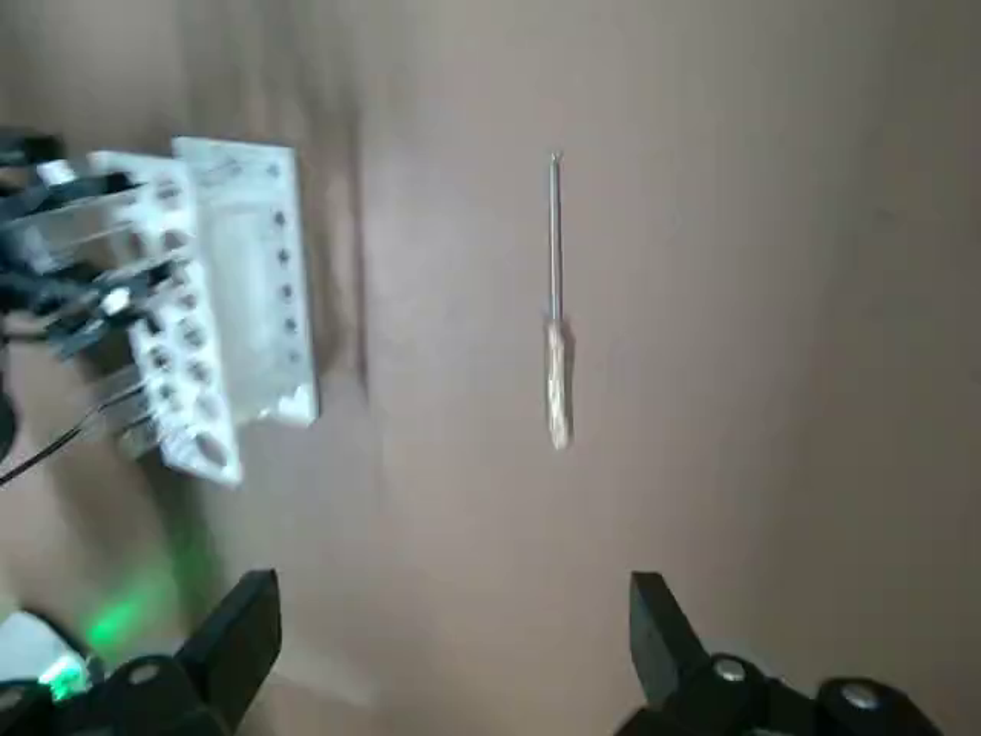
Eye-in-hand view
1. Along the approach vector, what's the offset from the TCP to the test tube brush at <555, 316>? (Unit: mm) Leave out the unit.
235
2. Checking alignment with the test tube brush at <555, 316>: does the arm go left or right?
right
